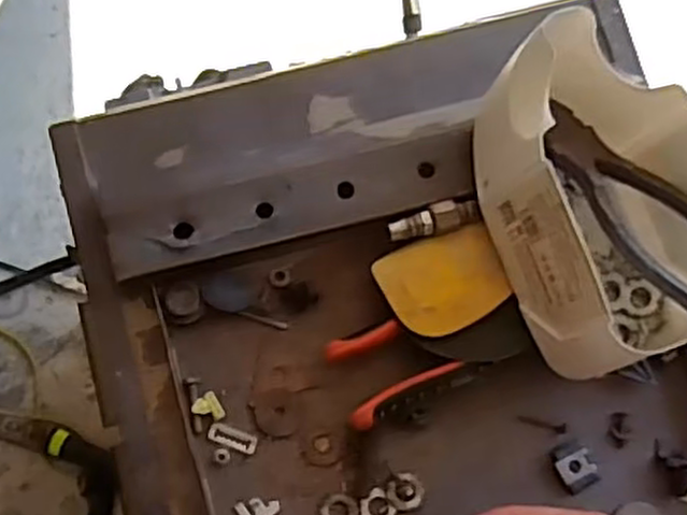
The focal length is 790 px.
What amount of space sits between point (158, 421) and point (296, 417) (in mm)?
83

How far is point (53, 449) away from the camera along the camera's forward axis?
1.256 m

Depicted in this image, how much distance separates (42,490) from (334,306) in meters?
0.988

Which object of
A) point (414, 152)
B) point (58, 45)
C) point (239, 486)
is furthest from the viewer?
point (58, 45)

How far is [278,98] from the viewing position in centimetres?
53.5

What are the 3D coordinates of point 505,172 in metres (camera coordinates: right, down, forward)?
(0.085, -0.042, 0.447)

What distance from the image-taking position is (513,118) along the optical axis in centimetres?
43.6

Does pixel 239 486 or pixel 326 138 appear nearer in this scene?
pixel 239 486

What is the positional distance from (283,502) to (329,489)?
0.029 meters

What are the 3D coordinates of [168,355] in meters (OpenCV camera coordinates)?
(-0.107, 0.060, 0.468)

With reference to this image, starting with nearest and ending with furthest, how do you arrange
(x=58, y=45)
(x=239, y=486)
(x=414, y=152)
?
(x=239, y=486) → (x=414, y=152) → (x=58, y=45)

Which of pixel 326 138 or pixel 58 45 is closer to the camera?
pixel 326 138

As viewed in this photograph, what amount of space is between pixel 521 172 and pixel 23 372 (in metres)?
1.132

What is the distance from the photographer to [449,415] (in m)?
0.483

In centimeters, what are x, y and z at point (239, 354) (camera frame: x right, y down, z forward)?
(-6.5, 6.1, 47.9)

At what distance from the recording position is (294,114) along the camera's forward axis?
1.750 feet

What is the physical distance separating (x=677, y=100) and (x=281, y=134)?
22.8 centimetres

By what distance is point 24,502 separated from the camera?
1.246m

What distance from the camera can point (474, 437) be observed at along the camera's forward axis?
19.04 inches

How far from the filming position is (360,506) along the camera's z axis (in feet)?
1.497

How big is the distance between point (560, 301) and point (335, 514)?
17.5cm

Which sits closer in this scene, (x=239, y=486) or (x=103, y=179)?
(x=239, y=486)

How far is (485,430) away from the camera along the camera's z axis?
48.4 cm
